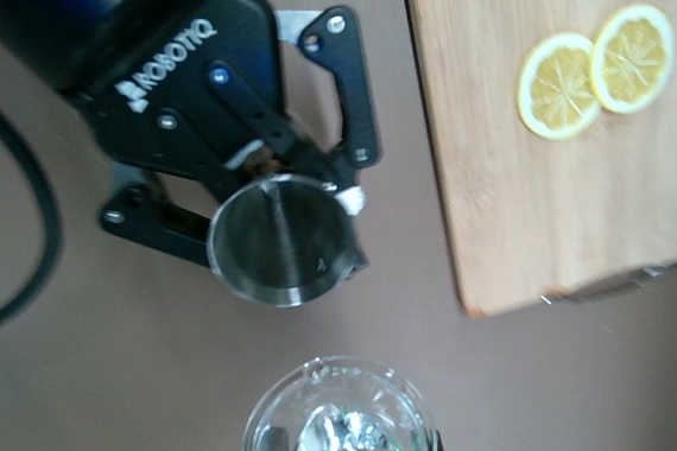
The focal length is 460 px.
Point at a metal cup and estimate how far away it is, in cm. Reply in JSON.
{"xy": [282, 245], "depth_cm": 17.3}
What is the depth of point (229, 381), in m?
0.354
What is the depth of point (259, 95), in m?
0.145
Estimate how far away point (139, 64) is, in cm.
13.2
